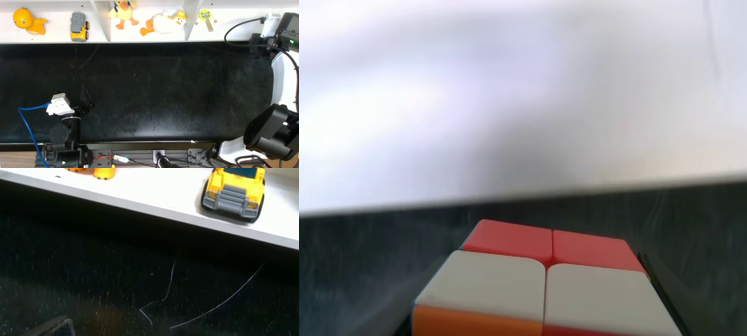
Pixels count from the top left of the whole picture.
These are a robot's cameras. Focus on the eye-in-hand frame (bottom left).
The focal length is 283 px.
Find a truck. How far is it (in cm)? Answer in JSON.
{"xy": [241, 178], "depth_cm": 27.7}
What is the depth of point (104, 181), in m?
0.328
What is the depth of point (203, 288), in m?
0.346
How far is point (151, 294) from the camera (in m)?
0.323
